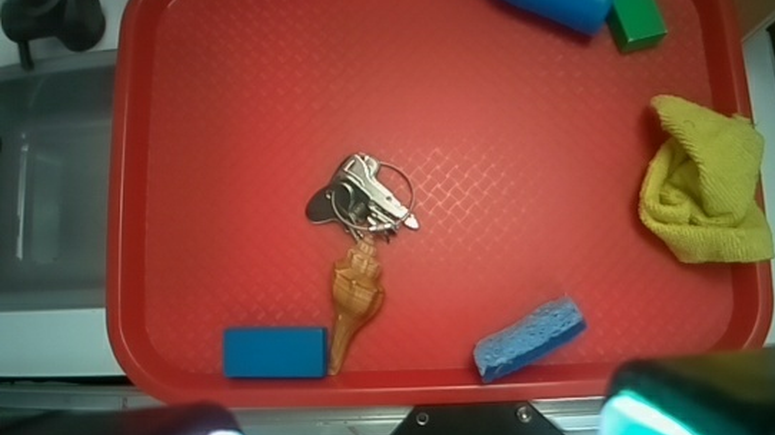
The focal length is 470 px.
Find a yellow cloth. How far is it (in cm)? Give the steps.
Location: (697, 201)
Edges: (706, 109), (706, 261)
Span in the image = 261 − 109 = 152 px
Actual span ≈ 9.6 cm
Distance from the camera = focal length × actual span ÷ span in the image = 470 × 9.6 ÷ 152 = 29.7 cm
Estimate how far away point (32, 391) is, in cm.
30.2
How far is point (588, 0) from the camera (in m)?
0.30
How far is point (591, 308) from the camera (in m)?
0.30
